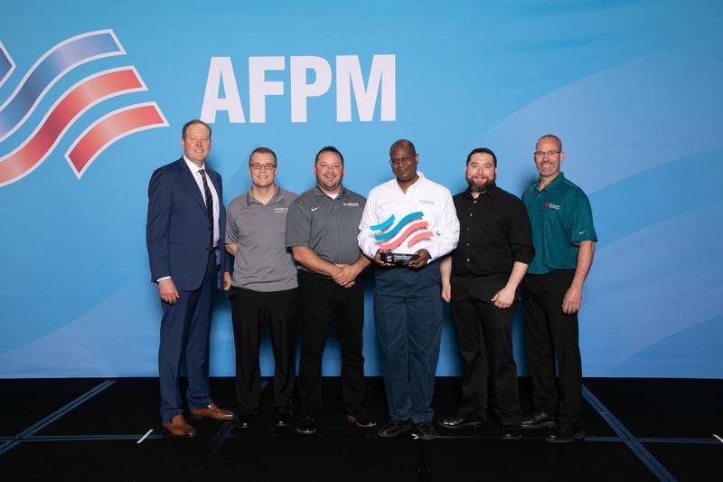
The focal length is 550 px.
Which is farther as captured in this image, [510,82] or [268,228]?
[510,82]

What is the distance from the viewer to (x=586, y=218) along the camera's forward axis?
10.4ft

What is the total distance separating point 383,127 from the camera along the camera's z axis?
169 inches

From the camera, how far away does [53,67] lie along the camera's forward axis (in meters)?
4.35

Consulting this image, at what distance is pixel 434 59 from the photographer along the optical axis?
425cm

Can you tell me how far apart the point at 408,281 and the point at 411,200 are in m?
0.48

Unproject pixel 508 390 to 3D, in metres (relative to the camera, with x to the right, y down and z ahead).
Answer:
(0.88, 0.89, 3.28)

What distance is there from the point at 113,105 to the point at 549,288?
11.7 feet

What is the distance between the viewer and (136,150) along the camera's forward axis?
4.37m

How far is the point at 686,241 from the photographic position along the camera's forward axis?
14.0 feet

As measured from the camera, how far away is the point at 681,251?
4285 millimetres

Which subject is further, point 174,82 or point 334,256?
point 174,82

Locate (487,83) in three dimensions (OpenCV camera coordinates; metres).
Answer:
(0.98, -1.23, 4.27)

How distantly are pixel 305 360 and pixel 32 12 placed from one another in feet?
11.6

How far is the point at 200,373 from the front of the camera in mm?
3584

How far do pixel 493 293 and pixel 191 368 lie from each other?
2.00 meters

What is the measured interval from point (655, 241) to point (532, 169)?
112cm

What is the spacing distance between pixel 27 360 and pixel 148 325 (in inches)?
41.5

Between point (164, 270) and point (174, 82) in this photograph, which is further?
point (174, 82)

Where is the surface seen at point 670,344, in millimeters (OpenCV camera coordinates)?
(2451, 818, 4340)

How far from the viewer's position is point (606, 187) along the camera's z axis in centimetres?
427
